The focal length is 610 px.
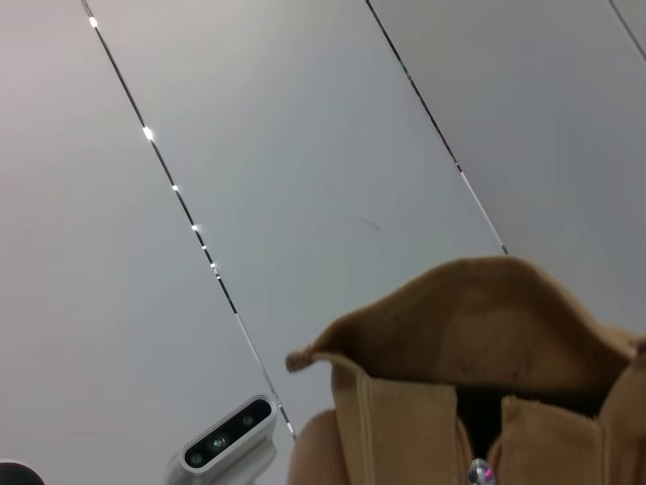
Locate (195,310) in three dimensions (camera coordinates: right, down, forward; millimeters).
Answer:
(-187, 93, 849)

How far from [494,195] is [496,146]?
78 mm

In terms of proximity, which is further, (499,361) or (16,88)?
(16,88)

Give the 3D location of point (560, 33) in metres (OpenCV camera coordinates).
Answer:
(0.276, -0.251, 0.740)

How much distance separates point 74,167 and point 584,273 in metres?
0.737

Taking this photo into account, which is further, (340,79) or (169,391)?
(340,79)

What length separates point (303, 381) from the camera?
0.857 metres

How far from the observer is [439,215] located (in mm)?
957

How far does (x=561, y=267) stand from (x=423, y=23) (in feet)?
1.371

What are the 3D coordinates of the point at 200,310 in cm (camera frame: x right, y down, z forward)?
(-18.0, 9.4, 85.1)

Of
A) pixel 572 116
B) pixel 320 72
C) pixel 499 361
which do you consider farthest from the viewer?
pixel 320 72

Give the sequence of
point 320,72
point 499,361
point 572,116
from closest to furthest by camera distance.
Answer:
point 499,361 → point 572,116 → point 320,72

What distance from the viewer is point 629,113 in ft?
2.417

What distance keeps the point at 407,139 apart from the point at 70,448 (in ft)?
2.132

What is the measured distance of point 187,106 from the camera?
92.2 centimetres

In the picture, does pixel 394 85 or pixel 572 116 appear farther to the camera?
pixel 394 85

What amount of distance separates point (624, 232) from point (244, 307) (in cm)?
52.1

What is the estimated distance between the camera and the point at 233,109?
93.6 centimetres

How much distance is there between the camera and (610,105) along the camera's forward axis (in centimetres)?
75.0

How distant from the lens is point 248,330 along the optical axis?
0.858 m

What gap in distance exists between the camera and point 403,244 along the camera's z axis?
0.935 m

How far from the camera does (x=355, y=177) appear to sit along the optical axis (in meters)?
0.947

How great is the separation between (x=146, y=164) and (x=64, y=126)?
125 mm
